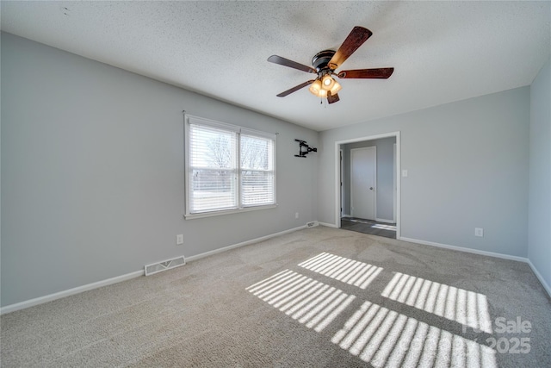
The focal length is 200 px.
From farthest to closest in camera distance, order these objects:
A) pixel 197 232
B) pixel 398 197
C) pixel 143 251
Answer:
pixel 398 197 > pixel 197 232 > pixel 143 251

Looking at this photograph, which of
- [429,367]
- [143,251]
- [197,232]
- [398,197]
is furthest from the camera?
[398,197]

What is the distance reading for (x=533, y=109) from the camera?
2547 millimetres

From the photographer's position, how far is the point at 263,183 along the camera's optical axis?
3.86 m

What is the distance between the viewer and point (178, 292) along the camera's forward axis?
6.70ft

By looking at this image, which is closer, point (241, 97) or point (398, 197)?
point (241, 97)

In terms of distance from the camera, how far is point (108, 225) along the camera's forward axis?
220 cm

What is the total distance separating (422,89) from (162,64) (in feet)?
11.0

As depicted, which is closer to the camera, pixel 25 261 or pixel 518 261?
pixel 25 261

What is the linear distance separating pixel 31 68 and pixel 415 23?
342 centimetres

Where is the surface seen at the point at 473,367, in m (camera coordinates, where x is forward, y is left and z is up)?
(1.20, -1.20, -1.11)

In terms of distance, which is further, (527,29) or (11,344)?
(527,29)

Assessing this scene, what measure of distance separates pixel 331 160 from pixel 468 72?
9.16 feet

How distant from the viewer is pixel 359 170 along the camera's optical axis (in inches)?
236

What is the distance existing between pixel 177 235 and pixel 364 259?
2652 mm

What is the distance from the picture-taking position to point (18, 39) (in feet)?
5.83

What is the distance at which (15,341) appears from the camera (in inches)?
56.0

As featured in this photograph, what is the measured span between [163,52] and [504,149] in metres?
4.59

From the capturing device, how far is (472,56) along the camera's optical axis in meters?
2.05

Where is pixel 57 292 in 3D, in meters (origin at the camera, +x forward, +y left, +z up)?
(1.93, 2.13, -1.06)

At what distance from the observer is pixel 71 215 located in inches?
78.8

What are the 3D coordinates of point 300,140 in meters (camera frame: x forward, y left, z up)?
(4.64, -0.59, 1.03)

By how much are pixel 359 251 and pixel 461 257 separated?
4.58ft
